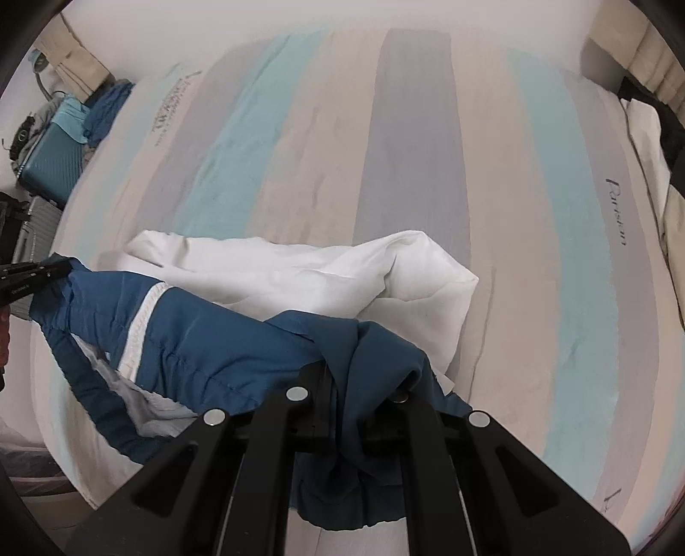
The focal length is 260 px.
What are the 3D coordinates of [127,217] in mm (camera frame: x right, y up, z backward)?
(-446, 123, -387)

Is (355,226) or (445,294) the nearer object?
(445,294)

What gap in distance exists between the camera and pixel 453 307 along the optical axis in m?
0.248

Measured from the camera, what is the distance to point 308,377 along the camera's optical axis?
87mm

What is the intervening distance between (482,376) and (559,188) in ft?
1.047

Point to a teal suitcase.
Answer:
(52,163)

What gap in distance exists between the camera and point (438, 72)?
373mm

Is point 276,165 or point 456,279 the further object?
point 276,165

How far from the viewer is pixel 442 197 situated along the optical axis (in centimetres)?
32.3

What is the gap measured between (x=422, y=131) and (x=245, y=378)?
396 mm

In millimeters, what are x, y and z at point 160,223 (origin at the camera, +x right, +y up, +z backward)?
(-324, 96, -368)

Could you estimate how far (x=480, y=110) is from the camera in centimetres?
35.0

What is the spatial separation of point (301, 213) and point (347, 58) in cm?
38.1

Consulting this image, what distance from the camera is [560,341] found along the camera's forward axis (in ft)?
0.825

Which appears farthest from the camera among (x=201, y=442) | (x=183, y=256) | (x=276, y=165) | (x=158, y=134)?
(x=158, y=134)

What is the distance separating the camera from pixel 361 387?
0.080 metres

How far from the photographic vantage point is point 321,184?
1.099 ft

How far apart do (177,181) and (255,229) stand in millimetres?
227
